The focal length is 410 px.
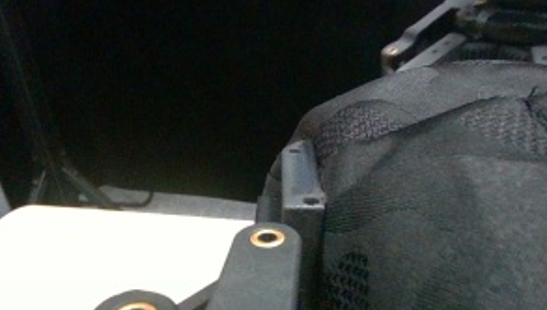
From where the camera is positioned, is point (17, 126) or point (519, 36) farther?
point (17, 126)

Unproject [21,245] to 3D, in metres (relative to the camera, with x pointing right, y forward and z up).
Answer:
(-0.338, 0.545, -0.122)

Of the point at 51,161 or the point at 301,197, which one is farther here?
the point at 51,161

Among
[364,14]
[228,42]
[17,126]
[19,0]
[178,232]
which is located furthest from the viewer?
[17,126]

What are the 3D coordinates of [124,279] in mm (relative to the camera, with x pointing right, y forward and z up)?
(-173, 471, -144)

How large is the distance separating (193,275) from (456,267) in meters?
0.45

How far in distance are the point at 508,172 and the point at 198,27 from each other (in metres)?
1.15

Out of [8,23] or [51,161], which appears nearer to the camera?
[8,23]

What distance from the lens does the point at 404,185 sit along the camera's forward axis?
7.4cm

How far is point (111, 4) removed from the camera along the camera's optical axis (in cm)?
117.6

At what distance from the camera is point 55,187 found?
1473 millimetres

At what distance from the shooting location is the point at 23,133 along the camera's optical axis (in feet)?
4.53

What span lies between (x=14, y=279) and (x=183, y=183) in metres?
0.91

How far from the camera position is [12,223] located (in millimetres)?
599

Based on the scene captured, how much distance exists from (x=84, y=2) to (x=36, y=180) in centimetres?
67.6

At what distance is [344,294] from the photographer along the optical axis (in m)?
0.08

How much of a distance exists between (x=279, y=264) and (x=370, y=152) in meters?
0.03

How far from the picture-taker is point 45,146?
137.1 cm

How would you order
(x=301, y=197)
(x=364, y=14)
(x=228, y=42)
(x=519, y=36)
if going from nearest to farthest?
1. (x=301, y=197)
2. (x=519, y=36)
3. (x=364, y=14)
4. (x=228, y=42)

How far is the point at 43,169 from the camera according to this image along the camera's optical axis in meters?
1.43

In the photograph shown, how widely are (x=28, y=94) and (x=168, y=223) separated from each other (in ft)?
3.18

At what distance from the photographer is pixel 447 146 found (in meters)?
0.07

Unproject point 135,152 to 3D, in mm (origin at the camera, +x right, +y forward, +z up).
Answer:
(-471, 1392, 9)
